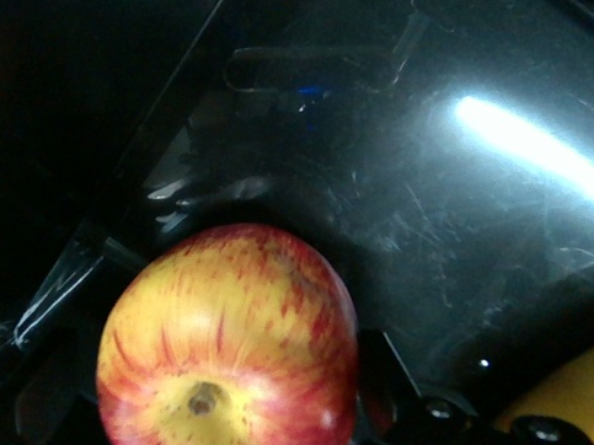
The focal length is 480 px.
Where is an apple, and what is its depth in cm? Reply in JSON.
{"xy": [226, 359], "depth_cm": 11.7}
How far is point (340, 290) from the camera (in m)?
0.14
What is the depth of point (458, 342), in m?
0.17
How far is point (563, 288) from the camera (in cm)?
15.7
